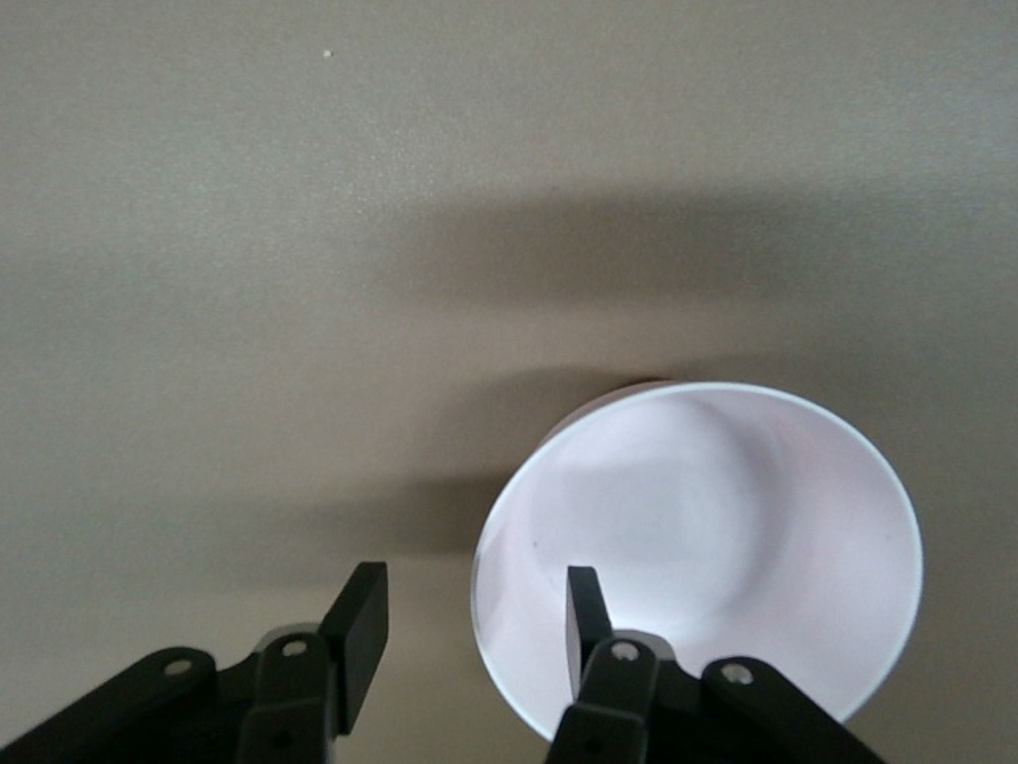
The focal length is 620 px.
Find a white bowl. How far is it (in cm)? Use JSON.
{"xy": [743, 526], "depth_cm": 20.2}
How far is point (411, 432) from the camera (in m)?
0.200
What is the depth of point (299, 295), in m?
0.189
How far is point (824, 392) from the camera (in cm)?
19.7
